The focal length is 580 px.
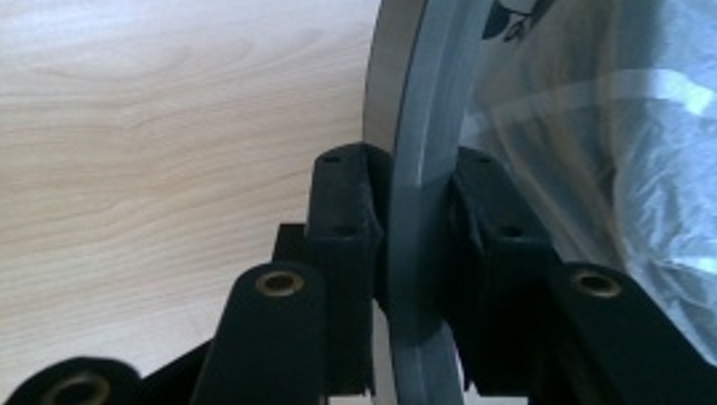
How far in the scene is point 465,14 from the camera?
0.085m

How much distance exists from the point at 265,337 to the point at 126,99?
359 millimetres

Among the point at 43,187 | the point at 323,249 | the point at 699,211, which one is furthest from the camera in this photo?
the point at 43,187

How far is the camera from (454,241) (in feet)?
0.297

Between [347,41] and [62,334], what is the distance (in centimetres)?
27.7

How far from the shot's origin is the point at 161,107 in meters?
0.386

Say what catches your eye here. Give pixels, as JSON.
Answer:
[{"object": "ring", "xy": [417, 163]}]

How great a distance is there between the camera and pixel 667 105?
160mm

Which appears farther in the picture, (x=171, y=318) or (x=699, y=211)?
(x=171, y=318)

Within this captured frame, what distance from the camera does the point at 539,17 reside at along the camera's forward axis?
226 millimetres

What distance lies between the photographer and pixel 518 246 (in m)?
0.077

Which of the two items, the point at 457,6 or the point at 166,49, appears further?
the point at 166,49

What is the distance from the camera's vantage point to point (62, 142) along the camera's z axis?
1.225ft

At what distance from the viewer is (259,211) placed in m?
0.402

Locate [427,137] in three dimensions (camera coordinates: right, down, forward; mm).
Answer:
(11, -10, 89)

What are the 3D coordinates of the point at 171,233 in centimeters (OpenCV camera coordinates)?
(-12.6, 2.0, 39.0)

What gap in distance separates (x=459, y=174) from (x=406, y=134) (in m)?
0.012

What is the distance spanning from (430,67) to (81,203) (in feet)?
1.151
